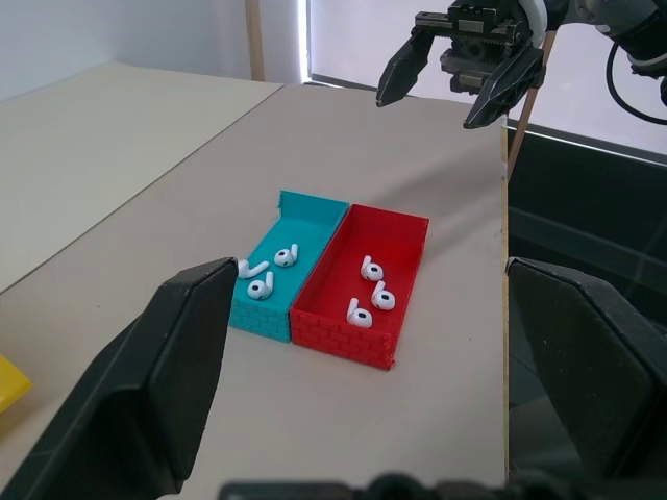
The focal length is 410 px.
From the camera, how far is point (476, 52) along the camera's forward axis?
29.8 cm

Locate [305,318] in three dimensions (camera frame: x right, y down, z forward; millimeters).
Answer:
(-18, 43, 268)

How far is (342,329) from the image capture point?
0.262 meters

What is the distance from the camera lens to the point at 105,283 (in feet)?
1.075

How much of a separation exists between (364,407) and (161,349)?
0.205 meters

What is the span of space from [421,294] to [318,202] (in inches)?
4.99

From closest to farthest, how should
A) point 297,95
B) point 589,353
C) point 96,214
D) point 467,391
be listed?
point 589,353 → point 467,391 → point 96,214 → point 297,95

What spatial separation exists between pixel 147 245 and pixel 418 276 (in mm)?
240

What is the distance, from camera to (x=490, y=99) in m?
0.267

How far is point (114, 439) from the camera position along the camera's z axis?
2.37 inches

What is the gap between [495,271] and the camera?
34.3 cm

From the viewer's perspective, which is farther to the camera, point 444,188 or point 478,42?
point 444,188

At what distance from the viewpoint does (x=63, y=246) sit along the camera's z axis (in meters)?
0.363

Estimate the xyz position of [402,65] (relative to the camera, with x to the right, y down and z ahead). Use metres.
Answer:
(0.053, -0.143, 0.312)

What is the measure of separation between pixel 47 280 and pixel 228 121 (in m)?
0.356

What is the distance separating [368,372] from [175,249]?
20.7 centimetres

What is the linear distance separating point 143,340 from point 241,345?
0.746 ft

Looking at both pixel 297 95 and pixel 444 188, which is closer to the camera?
pixel 444 188

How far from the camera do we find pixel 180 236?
380mm

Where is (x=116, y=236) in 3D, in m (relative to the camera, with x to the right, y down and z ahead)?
(-0.200, -0.014, 0.377)

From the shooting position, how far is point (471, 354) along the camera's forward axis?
0.279 meters

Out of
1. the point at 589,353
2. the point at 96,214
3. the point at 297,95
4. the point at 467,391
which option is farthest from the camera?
the point at 297,95

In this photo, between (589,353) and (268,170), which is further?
(268,170)
